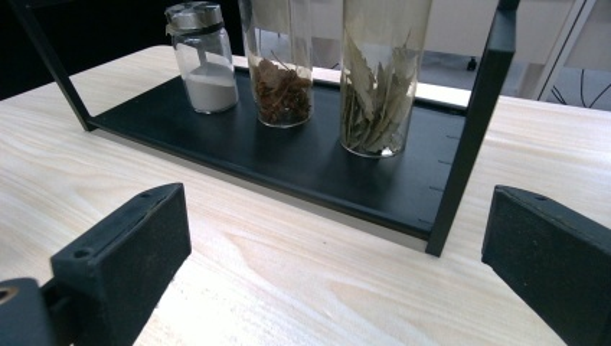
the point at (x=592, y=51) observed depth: 119.8 cm.
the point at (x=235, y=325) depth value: 18.2 cm.
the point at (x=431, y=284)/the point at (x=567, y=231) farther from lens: The point at (x=431, y=284).
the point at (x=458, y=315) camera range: 18.2 cm.
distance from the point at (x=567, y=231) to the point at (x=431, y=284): 15.2 cm.
